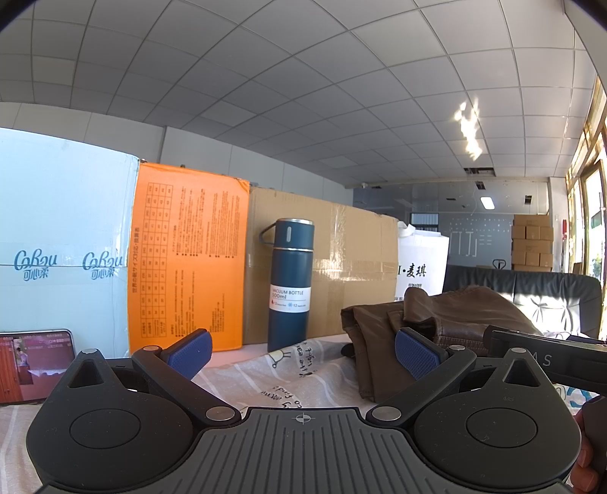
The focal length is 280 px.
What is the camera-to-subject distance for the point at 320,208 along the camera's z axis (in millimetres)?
553

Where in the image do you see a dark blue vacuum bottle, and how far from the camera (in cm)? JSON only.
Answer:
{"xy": [290, 285], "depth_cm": 43.5}

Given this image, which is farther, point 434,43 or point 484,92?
point 484,92

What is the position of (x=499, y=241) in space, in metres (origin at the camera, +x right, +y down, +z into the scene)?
(4.079, -0.431, 4.934)

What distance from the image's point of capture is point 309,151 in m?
4.415

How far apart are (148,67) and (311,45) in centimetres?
161.1

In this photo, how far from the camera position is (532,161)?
10.245ft

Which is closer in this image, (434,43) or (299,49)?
(434,43)

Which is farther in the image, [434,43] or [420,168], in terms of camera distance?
[420,168]

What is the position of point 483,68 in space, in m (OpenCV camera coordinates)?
(1.566, -1.696, 1.677)

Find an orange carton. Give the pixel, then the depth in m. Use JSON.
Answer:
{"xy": [186, 258], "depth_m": 0.399}

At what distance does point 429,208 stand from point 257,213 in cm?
607.4

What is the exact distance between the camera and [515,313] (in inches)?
11.25

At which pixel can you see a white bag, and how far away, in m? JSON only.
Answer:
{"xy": [421, 266], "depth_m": 0.787}

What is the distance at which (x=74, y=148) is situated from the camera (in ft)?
0.715

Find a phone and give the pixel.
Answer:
(34, 365)

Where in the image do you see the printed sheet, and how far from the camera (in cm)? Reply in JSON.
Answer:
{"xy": [288, 365], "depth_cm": 37.4}

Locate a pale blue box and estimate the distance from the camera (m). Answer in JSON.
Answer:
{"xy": [65, 258], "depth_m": 0.225}

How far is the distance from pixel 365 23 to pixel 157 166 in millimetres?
2116

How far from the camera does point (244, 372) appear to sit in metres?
0.332

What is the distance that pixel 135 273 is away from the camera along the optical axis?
350mm

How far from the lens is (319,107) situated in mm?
2978

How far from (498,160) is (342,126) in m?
2.550
